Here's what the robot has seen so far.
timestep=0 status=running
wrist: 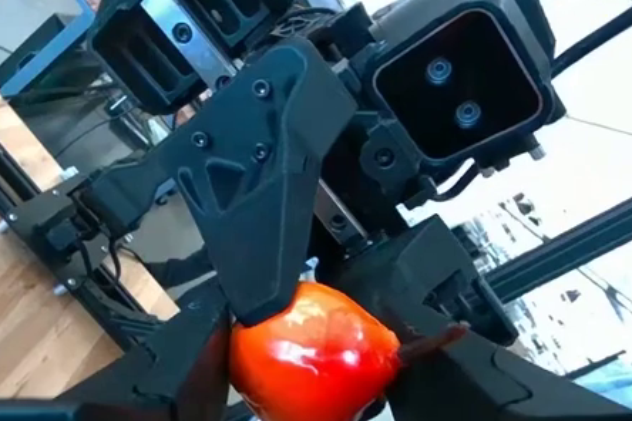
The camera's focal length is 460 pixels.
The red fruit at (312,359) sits 8.3 cm from the camera.
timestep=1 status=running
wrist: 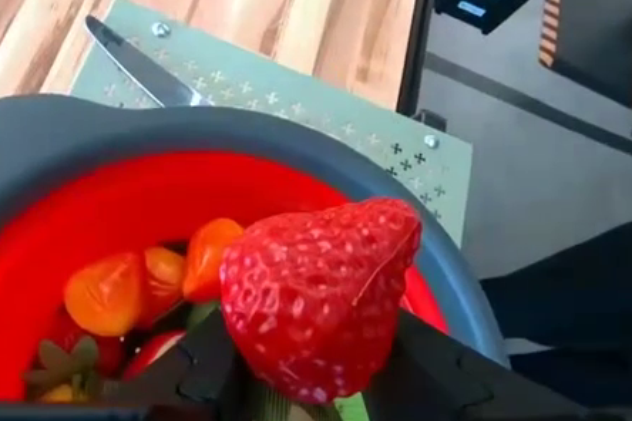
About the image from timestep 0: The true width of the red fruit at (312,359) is 2.9 cm.
